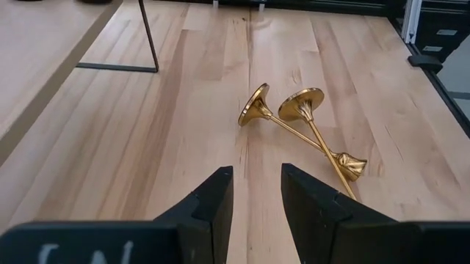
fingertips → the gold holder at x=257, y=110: 20.5 cm
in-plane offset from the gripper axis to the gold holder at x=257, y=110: 1.5 cm right and 2.1 cm down
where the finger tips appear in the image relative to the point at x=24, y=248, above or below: above
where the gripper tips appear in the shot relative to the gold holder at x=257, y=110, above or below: below
